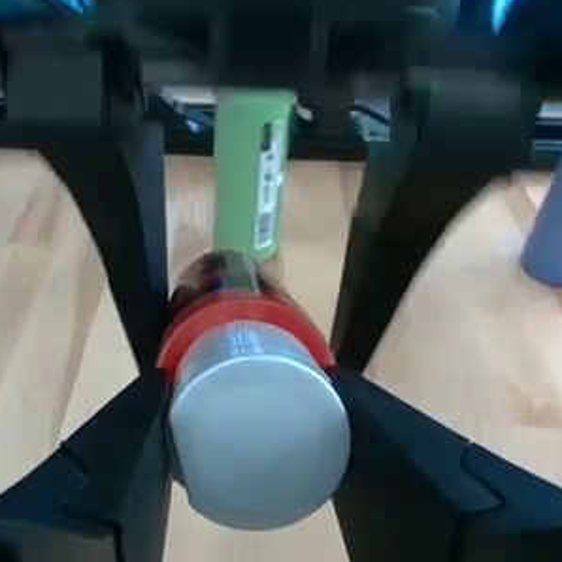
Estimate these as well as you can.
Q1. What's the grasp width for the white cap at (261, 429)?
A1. 1.0 inches

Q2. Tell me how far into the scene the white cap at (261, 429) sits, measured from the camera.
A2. 3.5 inches

